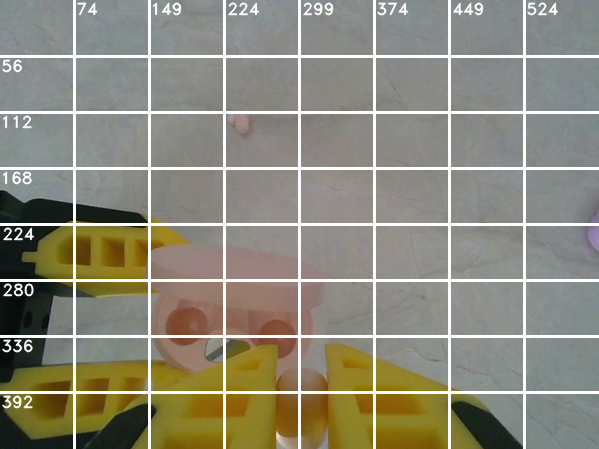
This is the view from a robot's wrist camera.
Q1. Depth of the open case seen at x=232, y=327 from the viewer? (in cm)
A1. 13.3

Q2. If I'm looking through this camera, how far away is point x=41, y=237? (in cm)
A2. 12.1

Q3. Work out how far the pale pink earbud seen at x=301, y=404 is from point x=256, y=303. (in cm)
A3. 3.3

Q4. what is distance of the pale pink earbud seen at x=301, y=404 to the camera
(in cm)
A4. 8.3

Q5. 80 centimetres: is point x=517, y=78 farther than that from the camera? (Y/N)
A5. N

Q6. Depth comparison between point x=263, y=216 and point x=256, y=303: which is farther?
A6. point x=263, y=216

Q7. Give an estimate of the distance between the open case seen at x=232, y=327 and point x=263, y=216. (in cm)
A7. 22.9

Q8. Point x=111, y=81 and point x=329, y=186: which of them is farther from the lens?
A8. point x=111, y=81

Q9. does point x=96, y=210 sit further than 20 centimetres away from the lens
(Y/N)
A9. N

